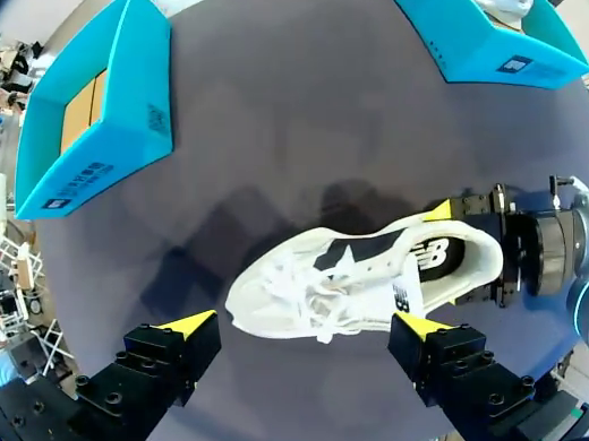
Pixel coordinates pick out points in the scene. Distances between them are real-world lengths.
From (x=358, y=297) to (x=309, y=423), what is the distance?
0.292m

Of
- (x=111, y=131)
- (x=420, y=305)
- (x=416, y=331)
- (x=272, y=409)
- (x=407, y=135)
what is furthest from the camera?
(x=272, y=409)

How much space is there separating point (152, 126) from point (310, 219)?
0.782 feet

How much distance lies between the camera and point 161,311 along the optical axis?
0.315 m

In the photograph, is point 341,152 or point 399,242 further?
point 341,152

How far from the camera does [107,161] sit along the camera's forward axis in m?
0.240

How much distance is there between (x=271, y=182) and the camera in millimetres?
289

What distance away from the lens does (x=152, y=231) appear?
31.2 centimetres

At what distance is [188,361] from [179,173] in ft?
0.935

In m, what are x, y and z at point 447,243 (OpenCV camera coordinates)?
(0.171, 0.025, 0.228)

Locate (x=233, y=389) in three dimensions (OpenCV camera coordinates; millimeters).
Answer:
(-101, 269, 305)

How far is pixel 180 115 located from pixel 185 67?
0.308 ft

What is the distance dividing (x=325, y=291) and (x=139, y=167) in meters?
0.319

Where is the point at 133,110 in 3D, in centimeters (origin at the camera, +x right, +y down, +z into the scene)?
(-19.0, -12.9, 21.2)

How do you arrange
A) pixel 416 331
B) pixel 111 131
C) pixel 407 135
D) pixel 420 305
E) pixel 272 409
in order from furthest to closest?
pixel 272 409 → pixel 407 135 → pixel 111 131 → pixel 420 305 → pixel 416 331

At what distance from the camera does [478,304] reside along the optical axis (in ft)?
0.843

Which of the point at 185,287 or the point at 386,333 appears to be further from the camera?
the point at 185,287

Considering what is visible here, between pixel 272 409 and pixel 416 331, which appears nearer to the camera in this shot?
pixel 416 331

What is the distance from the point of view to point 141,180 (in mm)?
313

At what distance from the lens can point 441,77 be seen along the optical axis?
256mm

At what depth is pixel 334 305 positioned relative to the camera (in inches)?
7.97

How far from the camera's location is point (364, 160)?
10.83 inches

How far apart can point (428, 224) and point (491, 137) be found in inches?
8.36
